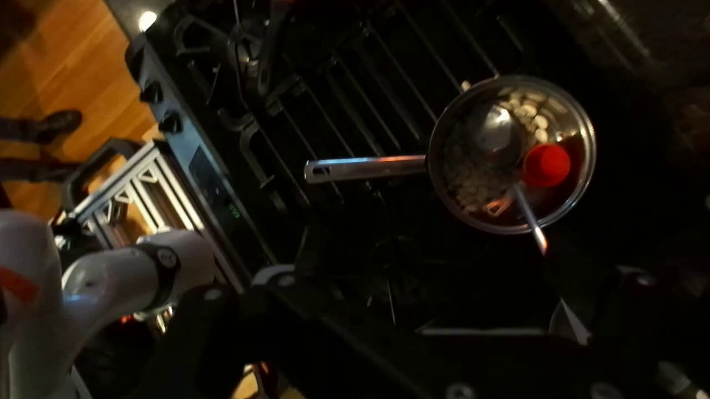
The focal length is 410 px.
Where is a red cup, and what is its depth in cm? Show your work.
Pixel: (546, 164)
Endpoints: (546, 144), (546, 187)
Size in the image = 187 - 144 = 43 px
True size ≈ 5.3 cm
Distance = focal length × true size / size in the image = 410 × 5.3 / 43 = 50.5 cm
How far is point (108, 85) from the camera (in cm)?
186.4
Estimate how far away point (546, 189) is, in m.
0.523
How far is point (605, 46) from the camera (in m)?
0.546
